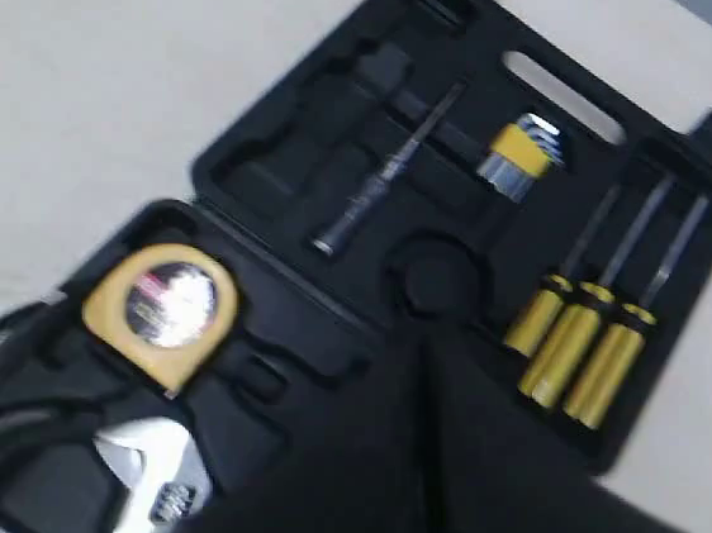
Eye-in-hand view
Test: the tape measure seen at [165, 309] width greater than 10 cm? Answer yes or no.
no
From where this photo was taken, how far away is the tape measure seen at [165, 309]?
about 29.5 cm
